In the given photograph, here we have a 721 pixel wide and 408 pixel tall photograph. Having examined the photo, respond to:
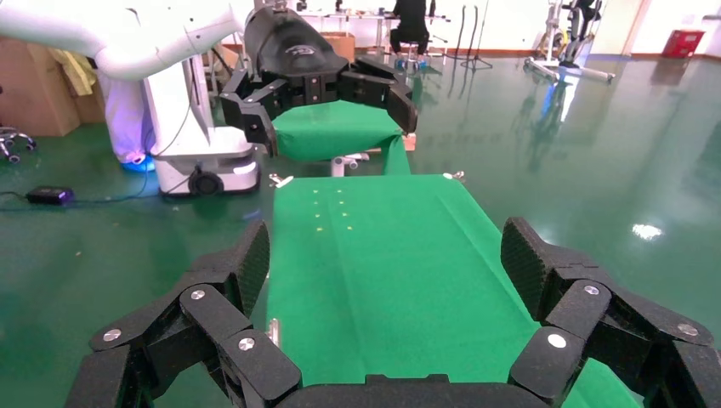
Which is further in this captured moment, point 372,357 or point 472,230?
point 472,230

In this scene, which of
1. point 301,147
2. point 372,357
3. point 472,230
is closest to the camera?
point 372,357

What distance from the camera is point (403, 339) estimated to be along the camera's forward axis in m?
0.63

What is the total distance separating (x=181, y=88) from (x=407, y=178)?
1118 millimetres

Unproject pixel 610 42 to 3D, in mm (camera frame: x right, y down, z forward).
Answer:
(3096, -2083, 4600)

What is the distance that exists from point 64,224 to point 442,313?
1.73 m

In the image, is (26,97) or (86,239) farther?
(26,97)

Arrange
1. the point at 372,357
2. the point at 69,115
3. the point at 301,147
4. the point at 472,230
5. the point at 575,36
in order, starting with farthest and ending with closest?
the point at 575,36 > the point at 69,115 > the point at 301,147 > the point at 472,230 > the point at 372,357

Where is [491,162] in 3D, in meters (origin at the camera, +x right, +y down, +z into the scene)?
(0.798, -0.283, 2.309)

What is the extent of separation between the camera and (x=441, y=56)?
14.868 feet

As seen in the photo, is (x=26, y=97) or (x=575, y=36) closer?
(x=26, y=97)

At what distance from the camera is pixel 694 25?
4465mm

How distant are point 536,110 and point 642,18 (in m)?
2.80

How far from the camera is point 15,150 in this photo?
2.21m

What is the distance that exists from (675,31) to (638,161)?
11.626 ft

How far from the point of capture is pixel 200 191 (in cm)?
179.8

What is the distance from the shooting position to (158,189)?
6.091ft

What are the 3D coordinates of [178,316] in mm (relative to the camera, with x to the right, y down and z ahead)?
(-50, 29, 99)

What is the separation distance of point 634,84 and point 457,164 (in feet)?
8.97

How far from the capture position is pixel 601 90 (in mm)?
3509

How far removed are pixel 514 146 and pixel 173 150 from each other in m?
2.07

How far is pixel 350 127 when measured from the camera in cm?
138.0

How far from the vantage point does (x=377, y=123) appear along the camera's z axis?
1.42 m
